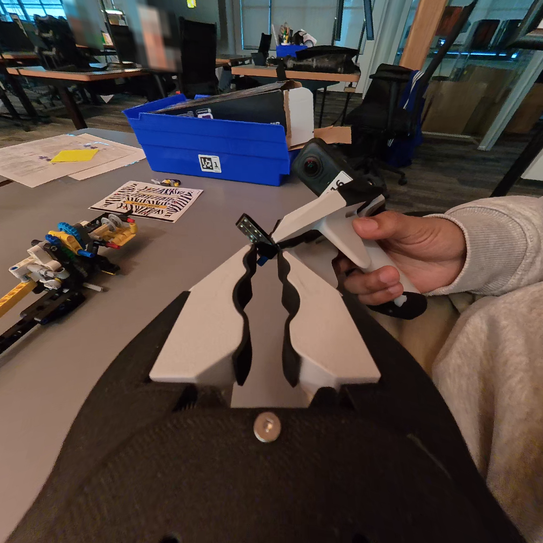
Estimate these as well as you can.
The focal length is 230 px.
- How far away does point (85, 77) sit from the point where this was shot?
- Depth: 63 inches.
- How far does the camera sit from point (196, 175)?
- Estimated at 18 inches.
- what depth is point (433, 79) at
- Roughly 124 inches.
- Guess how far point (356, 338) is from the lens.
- Estimated at 3 inches.
